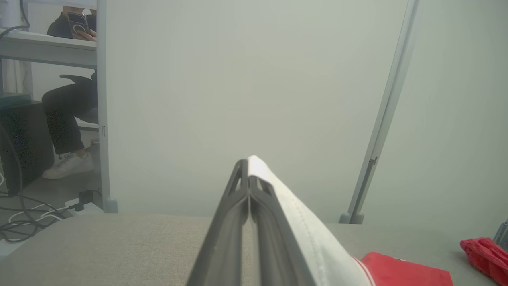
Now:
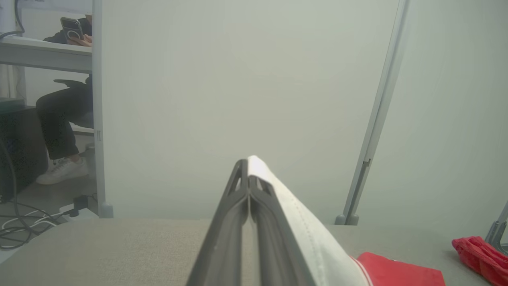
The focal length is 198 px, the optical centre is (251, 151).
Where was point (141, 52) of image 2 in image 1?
[146, 46]
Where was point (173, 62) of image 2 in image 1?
[177, 56]
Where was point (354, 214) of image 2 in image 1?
[359, 213]
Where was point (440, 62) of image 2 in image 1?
[451, 58]
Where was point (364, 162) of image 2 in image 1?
[371, 160]
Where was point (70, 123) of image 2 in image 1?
[75, 118]
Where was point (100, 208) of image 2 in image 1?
[105, 203]
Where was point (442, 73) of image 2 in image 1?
[453, 70]
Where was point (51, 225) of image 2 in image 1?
[56, 219]
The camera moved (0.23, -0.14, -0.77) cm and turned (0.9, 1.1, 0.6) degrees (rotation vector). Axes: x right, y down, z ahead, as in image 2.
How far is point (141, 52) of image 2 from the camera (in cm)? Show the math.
Match in image 1: (146, 46)
Lens distortion: small
Corrected for the turn = (146, 46) rotated by (-0.9, -1.1, -0.6) degrees = (141, 50)
Parallax in y = 50 - 52 = -2 px, too small to triangulate
Depth ≈ 59.2 cm
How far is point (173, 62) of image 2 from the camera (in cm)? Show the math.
Match in image 1: (177, 56)
Lens distortion: small
Corrected for the turn = (177, 56) rotated by (-0.9, -1.1, -0.6) degrees = (172, 60)
Parallax in y = 60 - 62 = -2 px, too small to triangulate
Depth ≈ 61.2 cm
